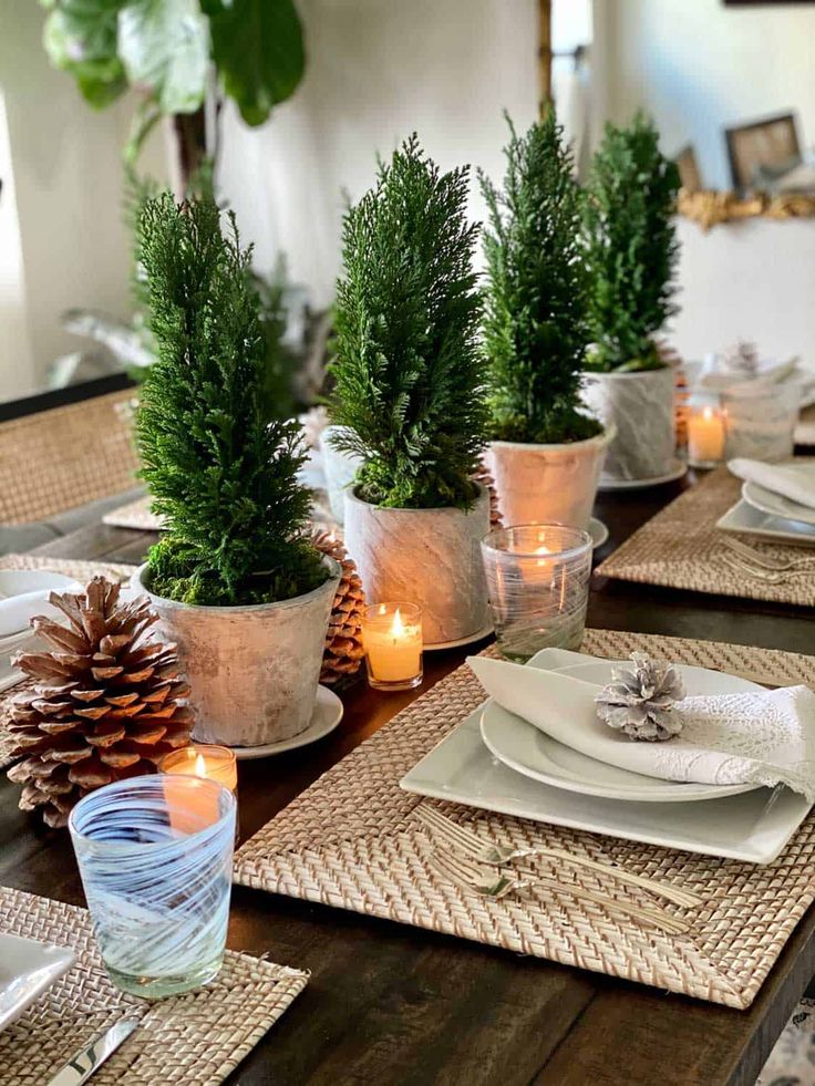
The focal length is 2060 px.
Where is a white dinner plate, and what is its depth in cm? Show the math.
Position in the image: (587, 768)
Endpoints: (489, 748), (757, 786)
Apparent size = sqrt((757 - 489)**2 + (786 - 748)**2) = 271 px
Actual size ~ 17.6 cm
Depth = focal length * actual size / apparent size = 2060 * 17.6 / 271 = 133.8 cm
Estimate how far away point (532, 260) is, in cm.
180.0
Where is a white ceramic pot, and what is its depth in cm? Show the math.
Position in the image: (248, 662)
Endpoints: (164, 635), (319, 671)
Apparent size = sqrt((319 - 164)**2 + (671 - 635)**2) = 159 px
Actual size ~ 11.0 cm
Depth = focal length * actual size / apparent size = 2060 * 11.0 / 159 = 142.5 cm
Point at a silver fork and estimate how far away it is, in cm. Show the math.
Position in the image: (511, 855)
Endpoints: (415, 813), (701, 901)
Apparent size = sqrt((701 - 415)**2 + (901 - 813)**2) = 299 px
Actual size ~ 18.7 cm
Depth = focal length * actual size / apparent size = 2060 * 18.7 / 299 = 128.8 cm
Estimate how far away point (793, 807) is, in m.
1.282
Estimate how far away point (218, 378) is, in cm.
140.8
